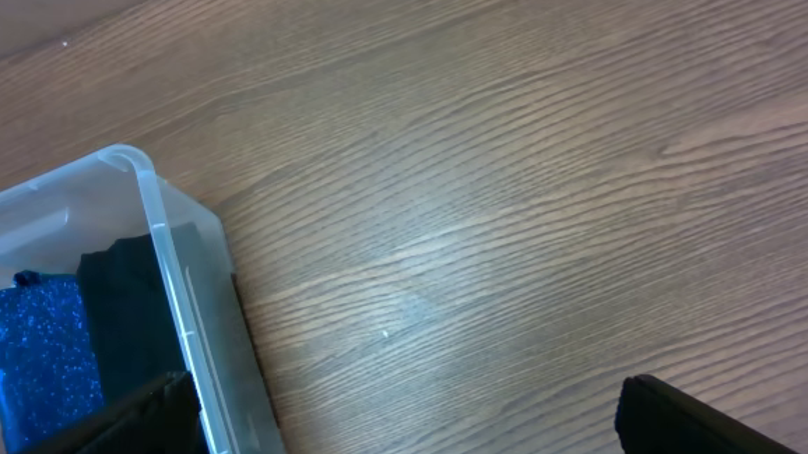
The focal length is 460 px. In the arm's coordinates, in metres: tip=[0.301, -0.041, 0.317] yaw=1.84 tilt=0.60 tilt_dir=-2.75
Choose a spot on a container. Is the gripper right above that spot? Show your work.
Container: pixel (101, 200)
Where the gripper would land: (439, 329)
Error right in the image ~ -0.271 m
Error up in the image ~ 0.104 m
Image right, in the arm's axes = (cos(yaw), sin(yaw)) = (cos(1.84), sin(1.84)) = (-0.266, 0.964)
Image up, in the arm's axes = (-sin(yaw), cos(yaw)) = (-0.964, -0.266)
Move = error right * image right + error up * image up = -0.271 * (-0.266, 0.964) + 0.104 * (-0.964, -0.266) = (-0.028, -0.289) m
New position = tip + move = (0.301, -0.041) + (-0.028, -0.289) = (0.273, -0.330) m
Distance to move = sqrt((-0.028)**2 + (-0.289)**2) = 0.290 m
Lined up (within 0.02 m)? 0.290 >= 0.02, so no
